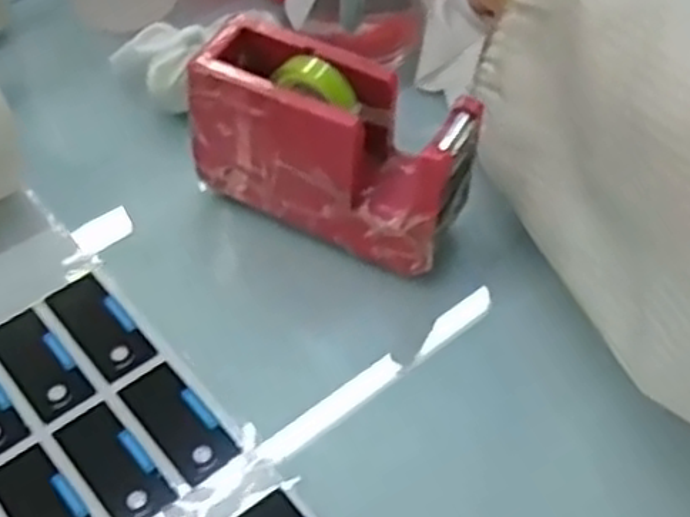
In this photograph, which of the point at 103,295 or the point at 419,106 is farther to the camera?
the point at 419,106

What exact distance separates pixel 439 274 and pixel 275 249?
0.090 metres

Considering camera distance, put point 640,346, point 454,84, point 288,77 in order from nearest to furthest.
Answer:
point 640,346 → point 288,77 → point 454,84

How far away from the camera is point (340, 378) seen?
0.499 metres

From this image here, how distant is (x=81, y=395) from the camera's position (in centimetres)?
39.5

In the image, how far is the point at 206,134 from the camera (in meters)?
0.438

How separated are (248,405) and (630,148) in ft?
0.799

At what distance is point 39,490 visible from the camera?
1.198 feet

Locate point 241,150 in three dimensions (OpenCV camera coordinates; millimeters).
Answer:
(-49, -51, 434)

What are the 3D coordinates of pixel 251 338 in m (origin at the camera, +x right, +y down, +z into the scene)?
(-0.052, 0.044, 0.504)

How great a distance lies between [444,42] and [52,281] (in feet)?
0.835

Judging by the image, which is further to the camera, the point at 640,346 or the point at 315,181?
the point at 315,181

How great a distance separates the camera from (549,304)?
18.04 inches

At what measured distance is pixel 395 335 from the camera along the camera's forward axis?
1.620ft

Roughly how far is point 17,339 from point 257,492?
0.134 meters

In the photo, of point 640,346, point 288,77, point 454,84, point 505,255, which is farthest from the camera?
point 454,84

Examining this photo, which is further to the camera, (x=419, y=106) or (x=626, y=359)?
(x=419, y=106)

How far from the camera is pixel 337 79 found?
0.408 metres

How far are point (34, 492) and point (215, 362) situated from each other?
0.153 meters

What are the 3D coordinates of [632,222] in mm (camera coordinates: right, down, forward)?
(113, -14, 376)

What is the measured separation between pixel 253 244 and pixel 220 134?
8.8cm

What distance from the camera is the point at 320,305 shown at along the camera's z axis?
50.2 cm

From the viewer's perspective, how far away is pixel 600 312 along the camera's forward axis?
39.4cm
